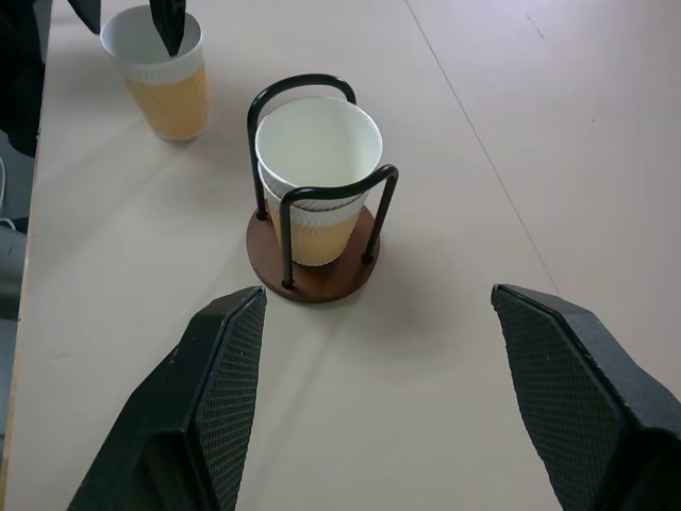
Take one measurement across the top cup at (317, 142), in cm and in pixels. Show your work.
Actual size ≈ 7.3 cm
Opposite edges: (256, 155), (377, 131)
Size in the image = sqrt((377 - 256)^2 + (155 - 131)^2) = 123 px
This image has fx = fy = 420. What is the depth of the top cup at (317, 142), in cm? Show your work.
Depth = focal length * actual size / size in the image = 420 * 7.3 / 123 = 24.9 cm
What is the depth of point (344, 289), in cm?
31.2
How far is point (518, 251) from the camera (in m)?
0.357
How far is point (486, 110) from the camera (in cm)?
43.4
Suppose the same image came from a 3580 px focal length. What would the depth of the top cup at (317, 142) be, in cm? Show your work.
Depth = focal length * actual size / size in the image = 3580 * 7.3 / 123 = 212.5 cm
